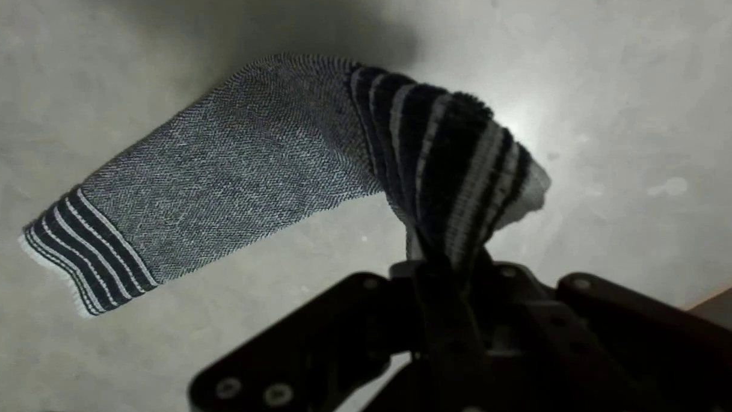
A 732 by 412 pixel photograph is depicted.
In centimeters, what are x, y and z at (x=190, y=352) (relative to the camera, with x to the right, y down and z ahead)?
(-21.5, 17.9, 54.3)

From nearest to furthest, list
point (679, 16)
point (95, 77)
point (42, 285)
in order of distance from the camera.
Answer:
point (679, 16) < point (95, 77) < point (42, 285)

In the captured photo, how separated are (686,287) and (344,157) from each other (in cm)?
37.4

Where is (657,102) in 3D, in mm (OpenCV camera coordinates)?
(261, -93, 394)

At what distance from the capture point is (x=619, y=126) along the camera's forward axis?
0.404 metres

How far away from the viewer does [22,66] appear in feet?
1.459

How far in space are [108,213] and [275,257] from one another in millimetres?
181

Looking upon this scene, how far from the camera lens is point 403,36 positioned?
395 mm

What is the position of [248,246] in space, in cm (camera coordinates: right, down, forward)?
(-12.9, 4.4, 48.5)

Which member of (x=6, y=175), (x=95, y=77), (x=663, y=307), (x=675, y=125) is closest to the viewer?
(x=663, y=307)

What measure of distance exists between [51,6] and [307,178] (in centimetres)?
29.6

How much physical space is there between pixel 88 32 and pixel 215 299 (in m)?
0.304

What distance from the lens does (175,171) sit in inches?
17.63

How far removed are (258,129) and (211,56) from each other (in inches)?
3.60

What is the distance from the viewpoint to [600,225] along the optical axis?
0.436m

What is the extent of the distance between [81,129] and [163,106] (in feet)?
0.321

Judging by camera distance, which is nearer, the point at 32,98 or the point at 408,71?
the point at 408,71

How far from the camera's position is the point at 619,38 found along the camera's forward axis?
1.247 ft

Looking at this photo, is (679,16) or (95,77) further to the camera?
(95,77)

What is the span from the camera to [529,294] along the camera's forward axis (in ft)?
0.382

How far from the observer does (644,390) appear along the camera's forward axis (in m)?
0.075

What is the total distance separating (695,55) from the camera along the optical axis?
1.244 ft

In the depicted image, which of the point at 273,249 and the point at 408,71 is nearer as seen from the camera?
the point at 408,71
